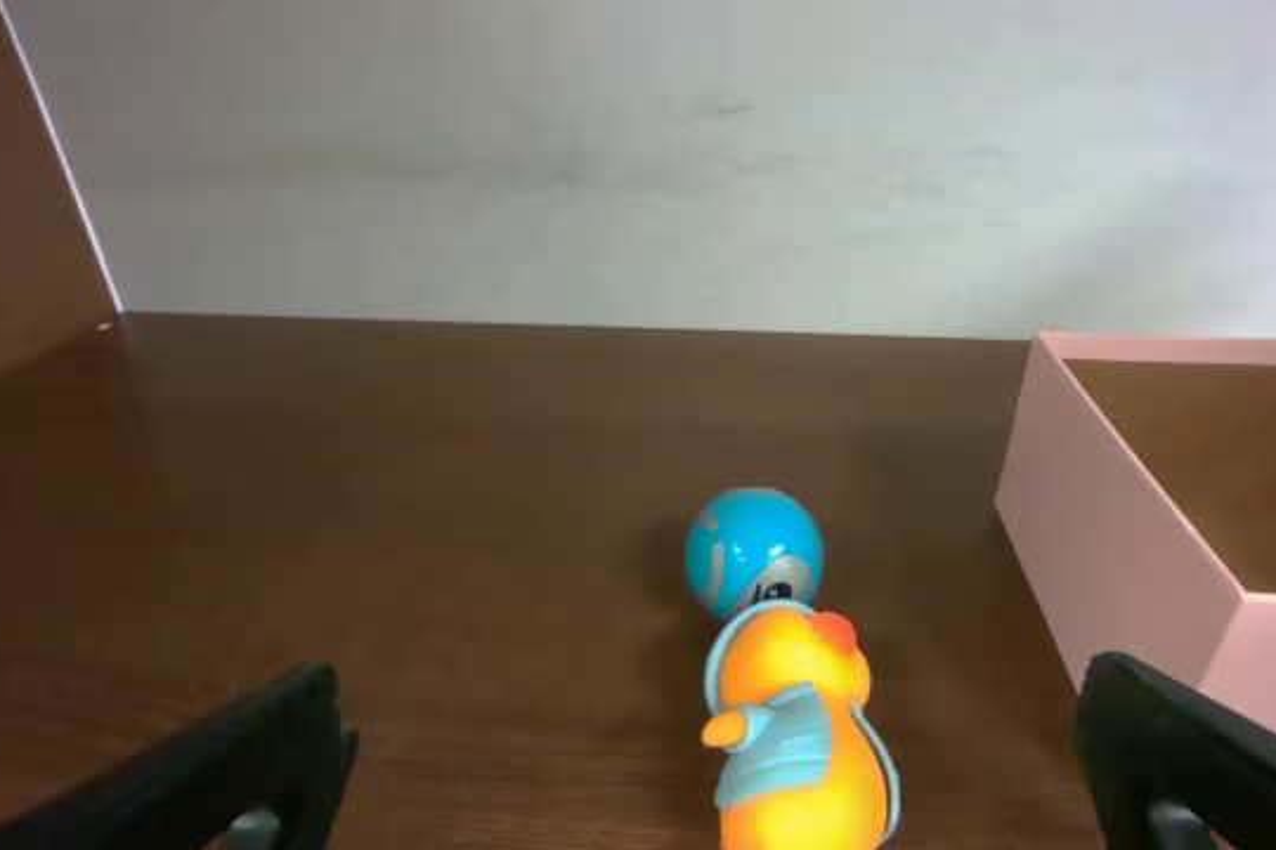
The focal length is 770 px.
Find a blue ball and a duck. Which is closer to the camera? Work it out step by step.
Blue ball: pixel (752, 539), depth ≈ 31.4 cm
Duck: pixel (809, 787), depth ≈ 22.2 cm
Depths: 22.2 < 31.4
Closer to the camera: duck
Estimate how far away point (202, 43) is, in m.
0.56
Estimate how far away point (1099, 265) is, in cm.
58.9
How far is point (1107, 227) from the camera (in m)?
0.57
